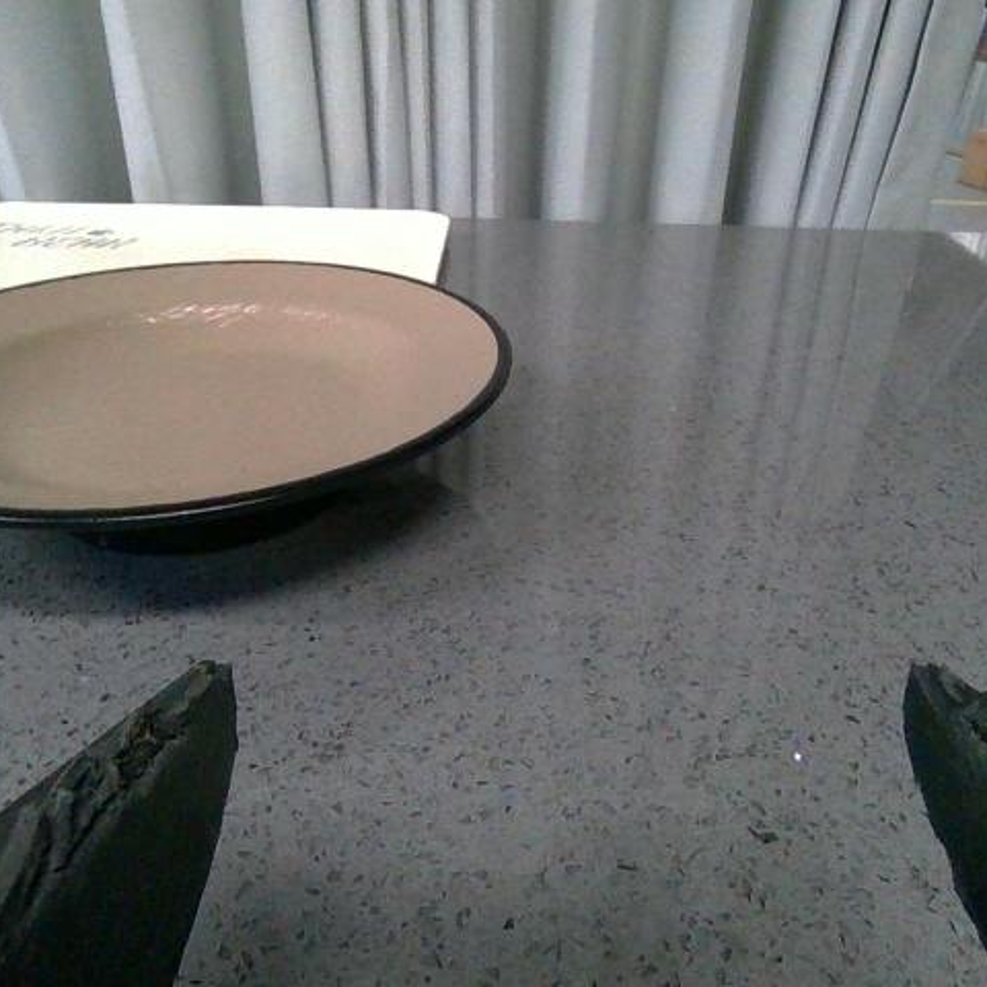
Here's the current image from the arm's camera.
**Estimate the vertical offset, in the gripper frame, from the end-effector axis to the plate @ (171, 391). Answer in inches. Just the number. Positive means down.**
1.9

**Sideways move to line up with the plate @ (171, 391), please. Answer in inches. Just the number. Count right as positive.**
-5.0

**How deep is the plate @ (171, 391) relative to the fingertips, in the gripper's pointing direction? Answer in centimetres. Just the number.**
21.3

